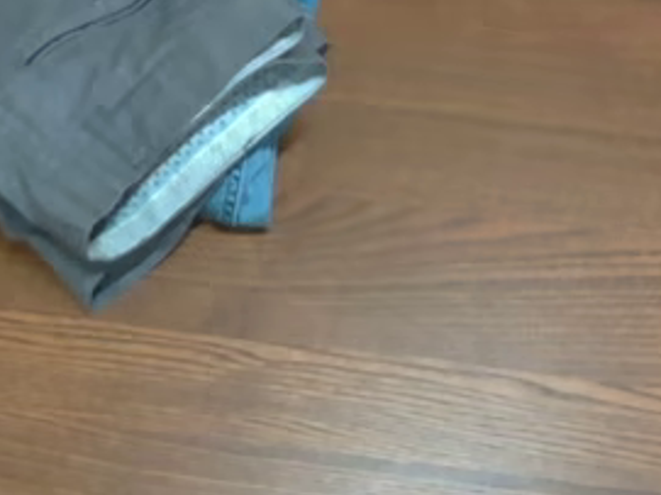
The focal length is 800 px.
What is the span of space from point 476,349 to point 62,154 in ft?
1.006

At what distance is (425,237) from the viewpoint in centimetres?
59.2

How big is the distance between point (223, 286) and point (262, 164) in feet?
0.296

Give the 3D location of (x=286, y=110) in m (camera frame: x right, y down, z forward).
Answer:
(-0.031, -0.092, 0.547)

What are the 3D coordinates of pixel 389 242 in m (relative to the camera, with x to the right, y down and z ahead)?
(0.042, -0.003, 0.588)

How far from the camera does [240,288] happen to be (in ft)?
1.838

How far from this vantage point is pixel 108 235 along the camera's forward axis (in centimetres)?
51.8

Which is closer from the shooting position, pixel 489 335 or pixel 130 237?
pixel 130 237

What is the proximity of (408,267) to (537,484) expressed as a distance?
0.174m

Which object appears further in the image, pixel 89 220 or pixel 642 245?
pixel 642 245

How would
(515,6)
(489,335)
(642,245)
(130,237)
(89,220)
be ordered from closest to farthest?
1. (89,220)
2. (130,237)
3. (489,335)
4. (642,245)
5. (515,6)

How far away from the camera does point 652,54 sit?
69.5cm

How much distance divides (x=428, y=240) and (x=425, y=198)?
35mm

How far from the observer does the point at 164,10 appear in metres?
0.530

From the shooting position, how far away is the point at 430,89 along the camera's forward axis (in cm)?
65.9

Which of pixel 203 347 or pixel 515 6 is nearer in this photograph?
pixel 203 347

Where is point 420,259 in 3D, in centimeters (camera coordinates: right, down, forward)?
(6.5, 1.0, 58.4)

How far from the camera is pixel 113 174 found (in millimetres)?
507

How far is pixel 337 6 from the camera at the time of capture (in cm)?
69.3

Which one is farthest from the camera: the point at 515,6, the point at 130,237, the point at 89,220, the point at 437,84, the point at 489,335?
the point at 515,6

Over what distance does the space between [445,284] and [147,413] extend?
8.98 inches

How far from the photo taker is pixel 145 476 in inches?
19.39

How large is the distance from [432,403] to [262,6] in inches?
11.06
